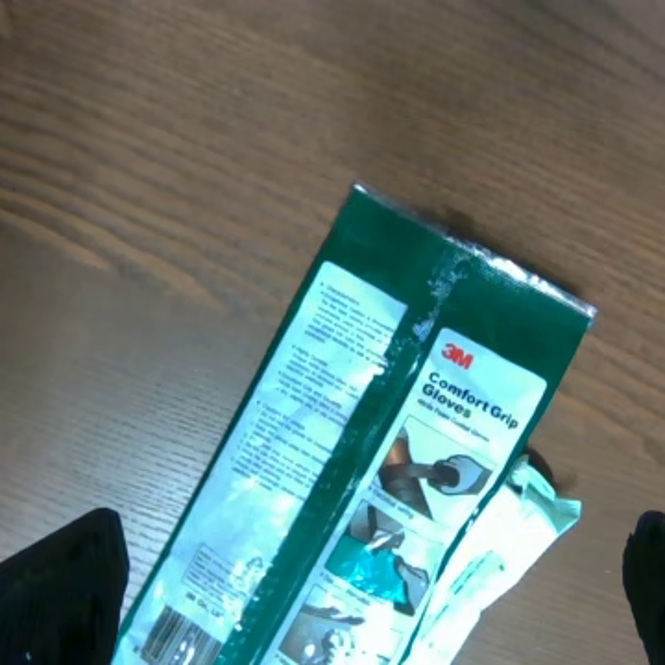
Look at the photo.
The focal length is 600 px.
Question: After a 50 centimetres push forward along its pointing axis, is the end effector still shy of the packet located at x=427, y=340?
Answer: no

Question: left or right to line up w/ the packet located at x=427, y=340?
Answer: The answer is right.

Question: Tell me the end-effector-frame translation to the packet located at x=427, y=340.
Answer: Move the gripper 2.8 centimetres to the right, 6.3 centimetres down and 19.6 centimetres forward.

